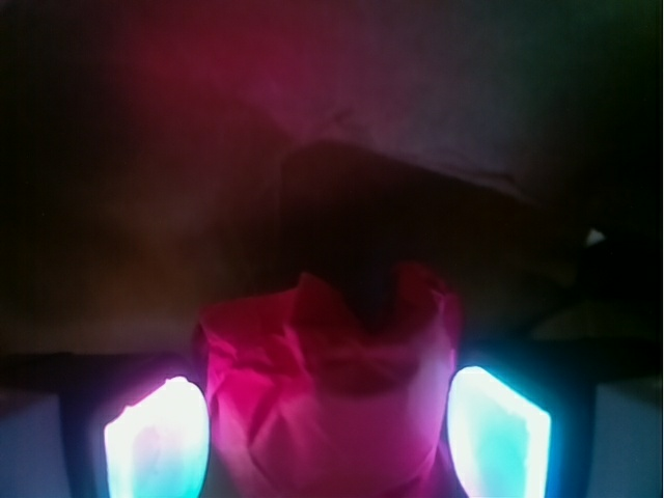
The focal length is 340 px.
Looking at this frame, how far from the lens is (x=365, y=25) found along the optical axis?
0.10m

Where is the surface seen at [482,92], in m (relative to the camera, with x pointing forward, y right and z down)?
(0.106, 0.054, -0.052)

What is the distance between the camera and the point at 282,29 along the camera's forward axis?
102 mm

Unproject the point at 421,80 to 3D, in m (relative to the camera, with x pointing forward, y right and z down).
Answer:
(0.106, 0.034, -0.055)

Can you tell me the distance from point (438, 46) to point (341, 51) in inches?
1.21

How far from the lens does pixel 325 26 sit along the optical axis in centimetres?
10.2

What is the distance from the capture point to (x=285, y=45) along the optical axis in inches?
4.07

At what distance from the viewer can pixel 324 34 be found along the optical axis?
10.3 centimetres

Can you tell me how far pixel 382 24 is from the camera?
0.10 metres

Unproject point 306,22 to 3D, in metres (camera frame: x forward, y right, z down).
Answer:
(0.102, -0.003, -0.071)

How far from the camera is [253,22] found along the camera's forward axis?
0.334 feet

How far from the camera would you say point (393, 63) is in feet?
0.34

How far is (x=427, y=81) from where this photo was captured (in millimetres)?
106
